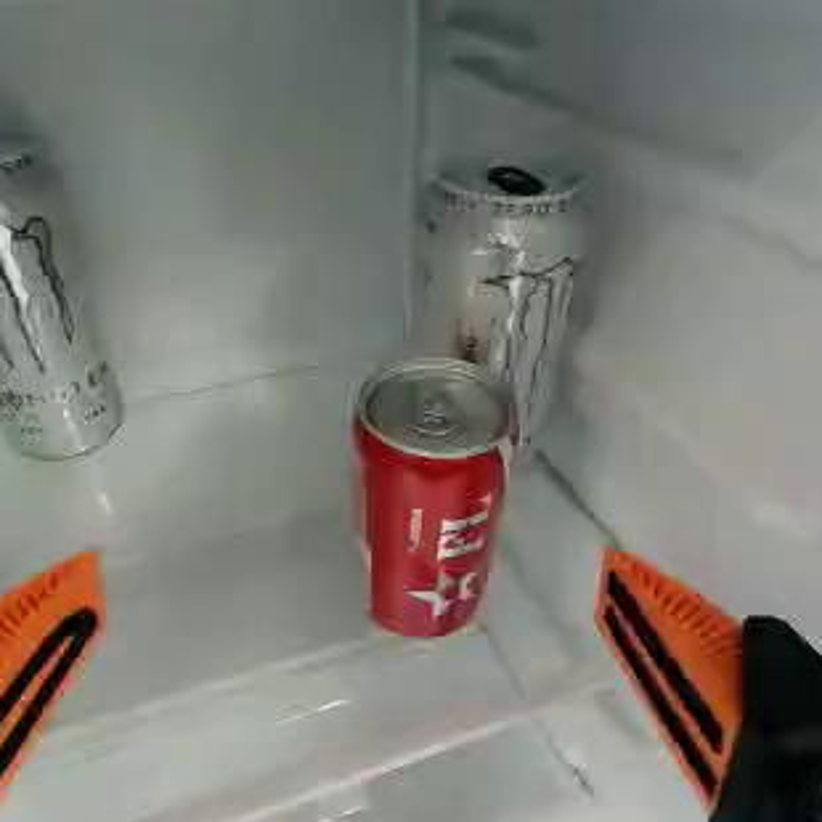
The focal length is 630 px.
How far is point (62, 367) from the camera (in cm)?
31.0
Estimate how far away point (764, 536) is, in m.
0.218
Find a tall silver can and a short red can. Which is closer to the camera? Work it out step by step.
Tall silver can: at (510, 293), depth ≈ 23.4 cm
Short red can: at (430, 505), depth ≈ 20.6 cm
Compare the depths: 20.6 < 23.4
Closer to the camera: short red can
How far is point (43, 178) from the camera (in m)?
0.272
